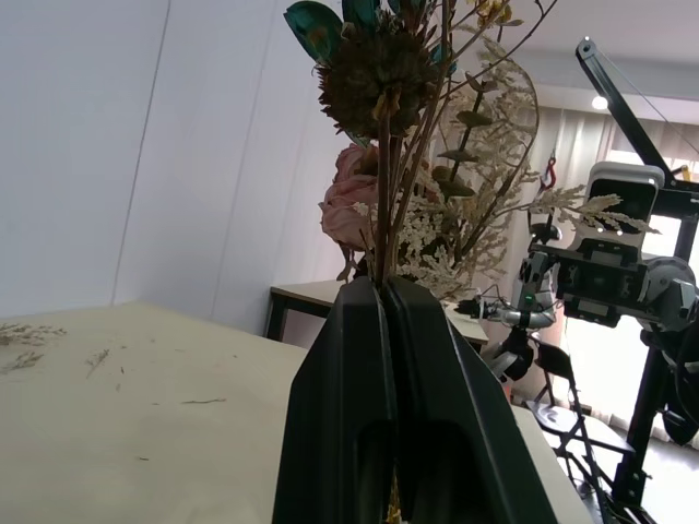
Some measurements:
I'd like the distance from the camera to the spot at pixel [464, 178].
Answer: 19.0 centimeters
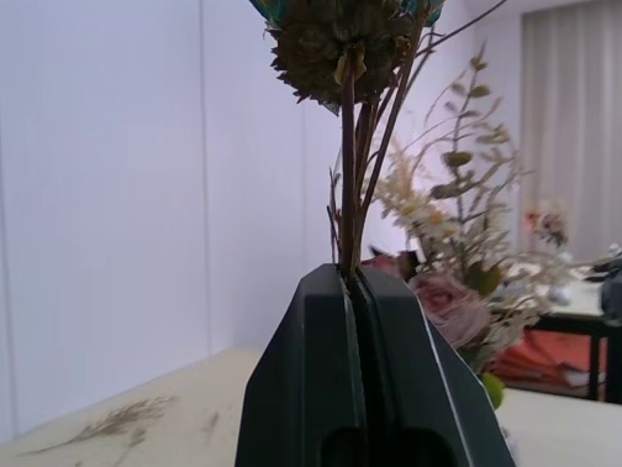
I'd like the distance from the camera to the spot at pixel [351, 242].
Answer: 9.9 centimeters
